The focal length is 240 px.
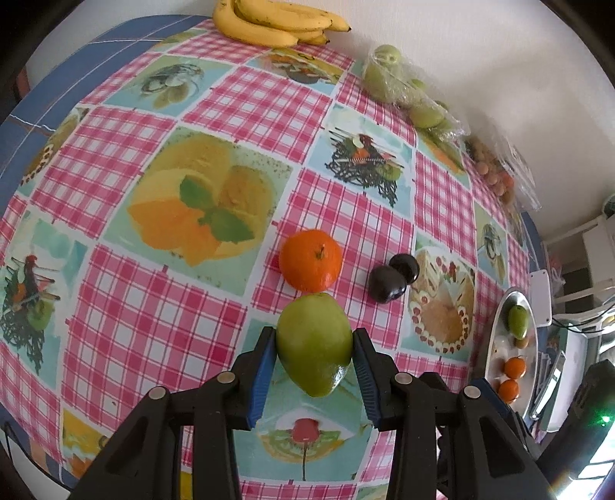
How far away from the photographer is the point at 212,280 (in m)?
0.141

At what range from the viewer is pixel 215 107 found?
0.169 metres

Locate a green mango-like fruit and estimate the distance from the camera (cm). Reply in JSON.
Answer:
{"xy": [313, 342], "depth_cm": 10.1}

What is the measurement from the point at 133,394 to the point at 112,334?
4.0 cm

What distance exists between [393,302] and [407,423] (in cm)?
14.1

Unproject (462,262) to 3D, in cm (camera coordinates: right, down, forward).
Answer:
(17.7, -1.0, 23.7)

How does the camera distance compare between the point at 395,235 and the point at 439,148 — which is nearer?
the point at 395,235

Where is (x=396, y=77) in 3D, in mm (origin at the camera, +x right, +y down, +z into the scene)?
(106, -243, 207)

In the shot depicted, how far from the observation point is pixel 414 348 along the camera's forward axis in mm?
185

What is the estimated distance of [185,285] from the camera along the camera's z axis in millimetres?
133

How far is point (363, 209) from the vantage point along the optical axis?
197mm

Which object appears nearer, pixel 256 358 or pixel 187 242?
pixel 256 358

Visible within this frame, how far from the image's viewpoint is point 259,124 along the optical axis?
0.181m

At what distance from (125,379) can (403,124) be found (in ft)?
1.303

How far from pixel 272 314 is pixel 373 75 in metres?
0.310

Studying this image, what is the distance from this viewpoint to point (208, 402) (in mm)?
60

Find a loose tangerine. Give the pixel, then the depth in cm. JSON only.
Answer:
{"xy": [310, 260], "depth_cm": 13.3}

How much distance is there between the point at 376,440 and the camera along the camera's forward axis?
151 mm

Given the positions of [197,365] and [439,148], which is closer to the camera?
[197,365]
